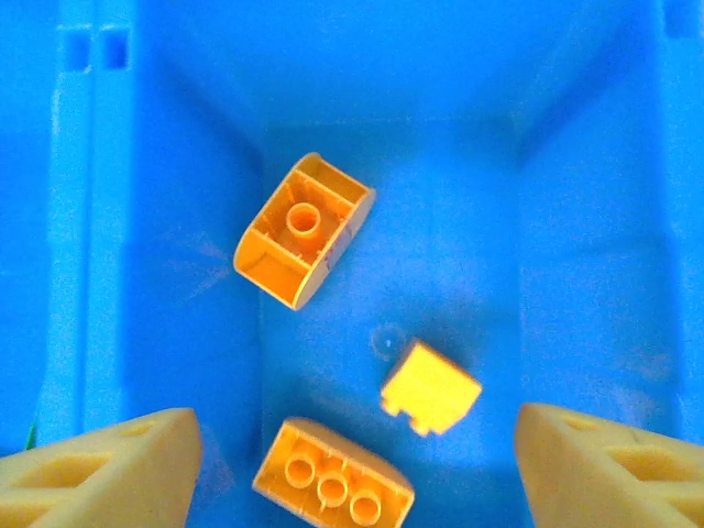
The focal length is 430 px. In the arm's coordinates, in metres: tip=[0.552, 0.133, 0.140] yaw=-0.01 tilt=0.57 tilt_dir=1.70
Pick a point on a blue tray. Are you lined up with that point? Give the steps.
Blue tray: pixel (524, 136)
Going straight down, the gripper lands at: (378, 367)
Gap right in the image ≈ 0.071 m
Gap up in the image ≈ 0.107 m
Image right, in the arm's axes = (cos(yaw), sin(yaw)) = (cos(-0.01), sin(-0.01)) = (1.000, -0.010)
Image up, in the arm's axes = (-sin(yaw), cos(yaw)) = (0.010, 1.000)
Move = gap right × image right + gap up × image up = 0.071 × (1.000, -0.010) + 0.107 × (0.010, 1.000) = (0.072, 0.106) m
Target = tip + move = (0.552, 0.133) + (0.072, 0.106) = (0.624, 0.239) m
Distance to move = √(0.072² + 0.106²) = 0.128 m
Lined up (within 0.02 m)? 0.128 ≥ 0.02, so no
